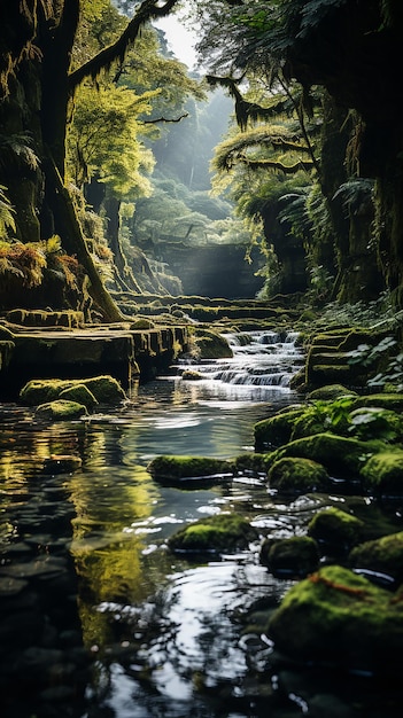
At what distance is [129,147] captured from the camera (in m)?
25.8

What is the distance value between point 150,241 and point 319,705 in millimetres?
50683

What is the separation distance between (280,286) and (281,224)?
345 cm

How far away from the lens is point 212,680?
2.35 metres

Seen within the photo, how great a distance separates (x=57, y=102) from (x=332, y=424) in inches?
629

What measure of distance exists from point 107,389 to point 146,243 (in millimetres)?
42731

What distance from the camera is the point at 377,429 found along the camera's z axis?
5602 mm

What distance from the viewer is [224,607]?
9.69ft

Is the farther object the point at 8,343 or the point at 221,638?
the point at 8,343

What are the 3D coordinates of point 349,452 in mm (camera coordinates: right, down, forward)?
(1357, 858, 5281)

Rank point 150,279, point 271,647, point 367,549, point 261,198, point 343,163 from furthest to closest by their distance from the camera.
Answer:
point 150,279 > point 261,198 > point 343,163 > point 367,549 > point 271,647

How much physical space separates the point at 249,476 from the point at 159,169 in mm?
67172

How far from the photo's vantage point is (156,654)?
8.30 feet

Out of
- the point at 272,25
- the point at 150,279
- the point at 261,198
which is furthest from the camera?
the point at 150,279

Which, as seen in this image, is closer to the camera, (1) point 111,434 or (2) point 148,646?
(2) point 148,646

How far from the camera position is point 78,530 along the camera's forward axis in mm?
3998

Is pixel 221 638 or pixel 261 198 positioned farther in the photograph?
pixel 261 198

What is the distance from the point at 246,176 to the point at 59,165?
13206mm

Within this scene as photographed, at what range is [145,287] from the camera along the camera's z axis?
151 ft

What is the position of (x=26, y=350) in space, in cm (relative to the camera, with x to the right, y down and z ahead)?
(-311, -15, 1028)

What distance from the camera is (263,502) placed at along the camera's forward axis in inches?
177

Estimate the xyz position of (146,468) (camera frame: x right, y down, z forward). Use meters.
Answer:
(-0.55, 1.09, 5.74)

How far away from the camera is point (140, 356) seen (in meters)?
14.1
